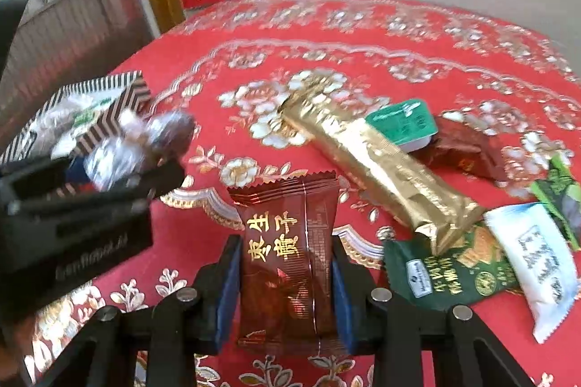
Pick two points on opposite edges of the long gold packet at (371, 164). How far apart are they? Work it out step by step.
Actual size ≈ 3.3 cm
Edges: (356, 182), (392, 141)
Size in pixels = √((392 − 356)² + (182 − 141)²) = 55 px
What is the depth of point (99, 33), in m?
0.49
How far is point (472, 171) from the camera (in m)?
0.16
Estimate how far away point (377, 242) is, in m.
0.15
